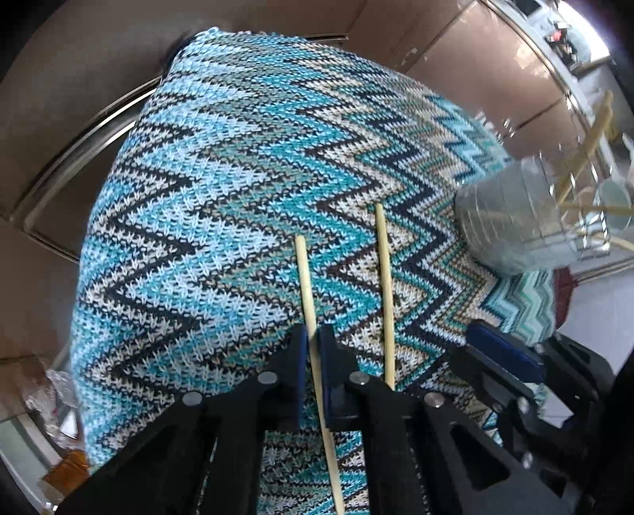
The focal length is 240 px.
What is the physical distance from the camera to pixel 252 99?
141 millimetres

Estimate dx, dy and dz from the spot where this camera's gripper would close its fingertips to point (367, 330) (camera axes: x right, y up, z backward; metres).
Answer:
(0.032, -0.002, -0.004)

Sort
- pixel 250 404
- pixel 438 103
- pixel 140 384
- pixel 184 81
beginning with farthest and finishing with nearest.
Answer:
pixel 438 103 > pixel 184 81 > pixel 140 384 > pixel 250 404

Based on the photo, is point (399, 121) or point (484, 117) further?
point (484, 117)

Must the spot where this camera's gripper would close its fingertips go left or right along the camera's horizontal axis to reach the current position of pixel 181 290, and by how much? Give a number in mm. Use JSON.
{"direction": "left", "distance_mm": 64}

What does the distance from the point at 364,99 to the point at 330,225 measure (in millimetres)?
136

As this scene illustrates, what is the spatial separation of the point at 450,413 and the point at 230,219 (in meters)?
0.128

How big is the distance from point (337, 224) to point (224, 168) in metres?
0.074

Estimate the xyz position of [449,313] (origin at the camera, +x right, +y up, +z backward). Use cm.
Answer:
(10.2, -3.5, -16.0)

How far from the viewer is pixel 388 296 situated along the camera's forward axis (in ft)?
0.458

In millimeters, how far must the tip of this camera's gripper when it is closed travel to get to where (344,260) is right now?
43

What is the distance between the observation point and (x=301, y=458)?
106 millimetres

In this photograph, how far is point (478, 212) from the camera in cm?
15.7

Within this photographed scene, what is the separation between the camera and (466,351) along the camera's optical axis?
0.311ft

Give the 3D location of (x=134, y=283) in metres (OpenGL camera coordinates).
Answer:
(-0.089, -0.008, -0.097)

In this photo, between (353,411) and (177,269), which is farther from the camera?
(177,269)

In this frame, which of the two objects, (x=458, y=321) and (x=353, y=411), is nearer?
(x=353, y=411)

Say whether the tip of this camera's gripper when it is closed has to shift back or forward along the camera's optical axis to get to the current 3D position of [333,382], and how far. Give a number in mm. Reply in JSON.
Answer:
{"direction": "back", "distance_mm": 52}

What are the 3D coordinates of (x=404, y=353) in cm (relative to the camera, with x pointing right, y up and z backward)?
(5.8, -5.5, -14.0)

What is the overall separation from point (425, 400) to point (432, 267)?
11.8 cm

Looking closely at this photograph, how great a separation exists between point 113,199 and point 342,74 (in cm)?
21.8

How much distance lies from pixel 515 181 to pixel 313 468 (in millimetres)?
232

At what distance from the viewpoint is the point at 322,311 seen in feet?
0.423

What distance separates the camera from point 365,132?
16.6 cm

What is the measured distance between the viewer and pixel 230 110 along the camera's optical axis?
0.436 feet

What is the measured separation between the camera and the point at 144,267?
100 millimetres

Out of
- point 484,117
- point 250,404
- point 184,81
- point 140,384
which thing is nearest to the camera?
point 250,404
